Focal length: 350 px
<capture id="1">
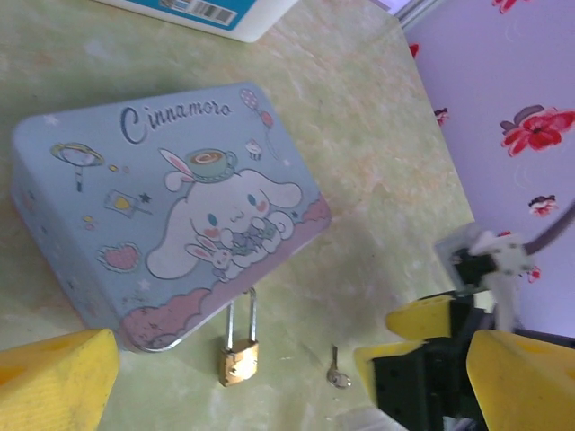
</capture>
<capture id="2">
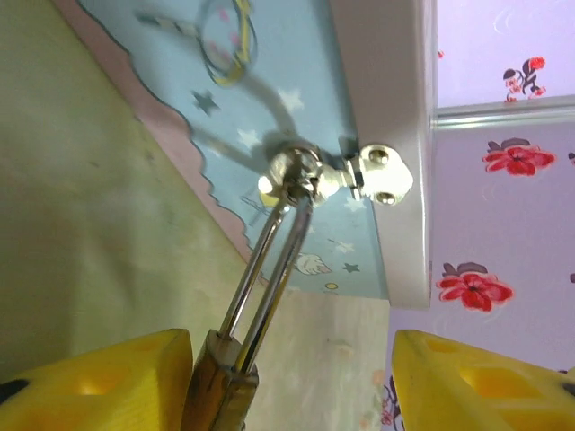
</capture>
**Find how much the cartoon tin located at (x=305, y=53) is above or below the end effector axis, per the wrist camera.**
Up by 7cm

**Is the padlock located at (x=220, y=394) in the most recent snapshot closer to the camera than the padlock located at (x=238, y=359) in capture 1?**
Yes

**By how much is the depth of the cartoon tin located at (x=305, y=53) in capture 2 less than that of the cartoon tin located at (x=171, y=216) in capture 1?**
12cm

